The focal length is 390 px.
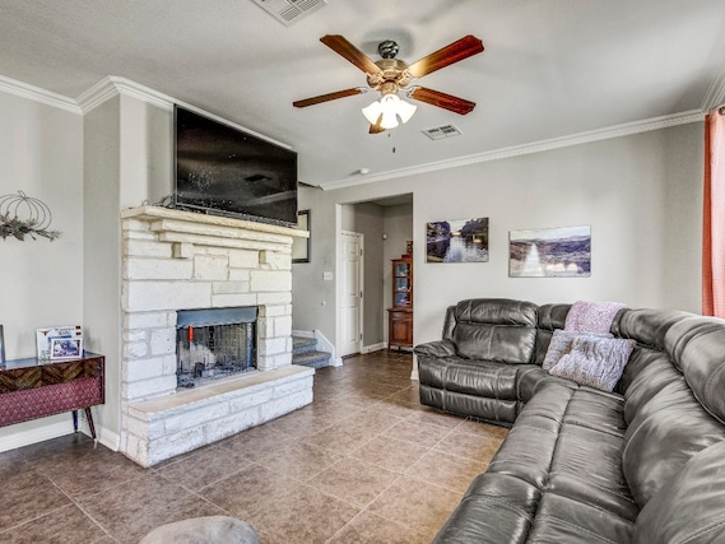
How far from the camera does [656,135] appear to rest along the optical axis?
3.73 meters

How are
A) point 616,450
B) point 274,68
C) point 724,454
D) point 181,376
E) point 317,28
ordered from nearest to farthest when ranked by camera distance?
1. point 724,454
2. point 616,450
3. point 317,28
4. point 274,68
5. point 181,376

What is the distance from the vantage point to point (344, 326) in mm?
6369

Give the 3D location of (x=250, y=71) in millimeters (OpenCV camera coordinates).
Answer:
(-814, -1446, 2772)

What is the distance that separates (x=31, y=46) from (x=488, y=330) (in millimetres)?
4332

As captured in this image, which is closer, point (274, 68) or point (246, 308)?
point (274, 68)

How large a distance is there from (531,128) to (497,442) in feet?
9.59

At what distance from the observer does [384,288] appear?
24.5 ft

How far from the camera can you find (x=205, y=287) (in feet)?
11.0

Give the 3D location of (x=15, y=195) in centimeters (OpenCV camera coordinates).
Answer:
(-267, -59, 290)

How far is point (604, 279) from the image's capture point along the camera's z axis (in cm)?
393

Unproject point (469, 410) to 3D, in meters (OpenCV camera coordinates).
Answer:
(0.96, 1.25, 3.52)

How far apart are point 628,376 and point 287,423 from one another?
2690 millimetres

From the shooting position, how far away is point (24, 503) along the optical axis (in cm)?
215

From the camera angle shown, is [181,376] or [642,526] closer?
[642,526]

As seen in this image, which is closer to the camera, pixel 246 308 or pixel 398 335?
pixel 246 308

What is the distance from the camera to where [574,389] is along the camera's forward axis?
2.89 m

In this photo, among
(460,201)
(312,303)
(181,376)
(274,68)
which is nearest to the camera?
(274,68)

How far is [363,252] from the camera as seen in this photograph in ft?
22.4

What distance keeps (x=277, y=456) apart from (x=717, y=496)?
2512 millimetres

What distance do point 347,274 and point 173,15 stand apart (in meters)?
4.59

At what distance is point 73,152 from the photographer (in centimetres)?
321

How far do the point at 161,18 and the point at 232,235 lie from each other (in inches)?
64.9
